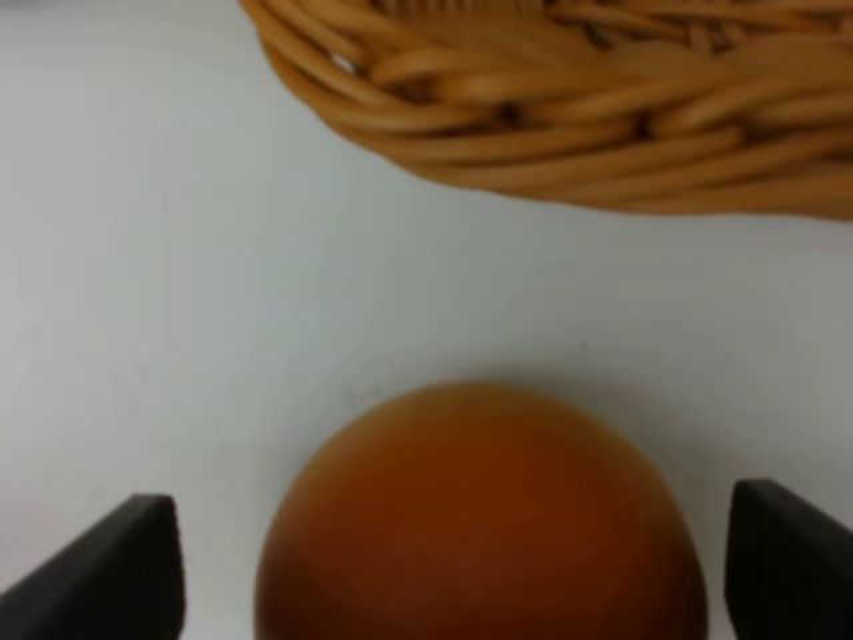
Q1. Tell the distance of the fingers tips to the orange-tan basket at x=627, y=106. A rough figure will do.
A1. 65 millimetres.

